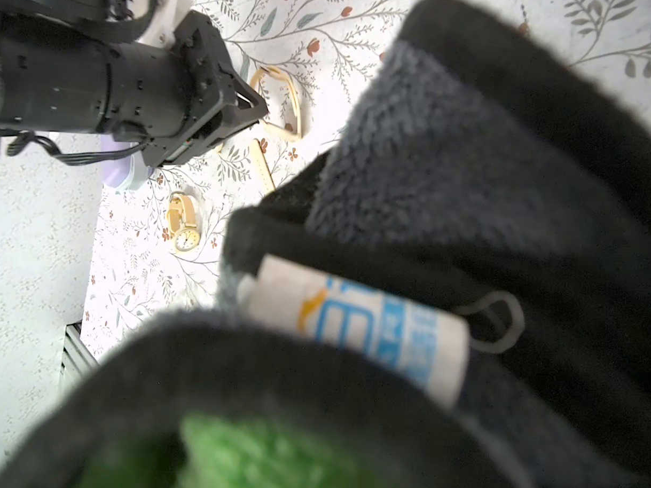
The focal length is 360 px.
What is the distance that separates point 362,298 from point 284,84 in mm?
335

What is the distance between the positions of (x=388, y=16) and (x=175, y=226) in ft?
1.089

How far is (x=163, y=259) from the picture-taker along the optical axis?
486 millimetres

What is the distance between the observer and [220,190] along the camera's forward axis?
41.2 cm

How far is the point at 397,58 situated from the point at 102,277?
679 millimetres

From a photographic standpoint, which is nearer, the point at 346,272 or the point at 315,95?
the point at 346,272

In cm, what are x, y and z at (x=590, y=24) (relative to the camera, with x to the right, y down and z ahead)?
(15.3, -12.0, 20.8)

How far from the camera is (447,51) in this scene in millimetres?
60

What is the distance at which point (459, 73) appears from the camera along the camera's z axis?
2.36 inches

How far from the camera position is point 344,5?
0.305m

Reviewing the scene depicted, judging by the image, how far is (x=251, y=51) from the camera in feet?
1.238

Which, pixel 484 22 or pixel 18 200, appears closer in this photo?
pixel 484 22

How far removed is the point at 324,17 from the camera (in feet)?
1.044

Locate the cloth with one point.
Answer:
[515, 172]

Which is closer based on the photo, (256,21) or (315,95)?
(315,95)

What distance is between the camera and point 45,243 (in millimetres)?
626

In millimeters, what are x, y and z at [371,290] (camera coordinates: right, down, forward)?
(7, 7, 62)
